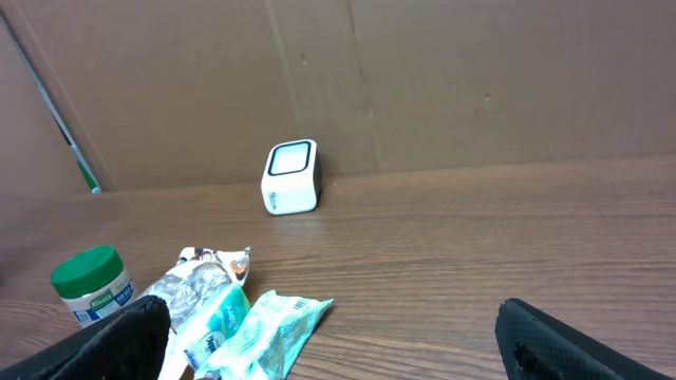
### The green-lidded jar's position minus the fingertip position, in camera axes x right, y down, z forward, units of inches: what is it?
(-10.3, 2.7, 10.7)

### Could you work out the 3D offset from the gripper's fingertips to the teal packet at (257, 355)? Three numbers please, in inches, along the camera axes: x right, y down, z forward.
(-2.5, 4.0, 7.2)

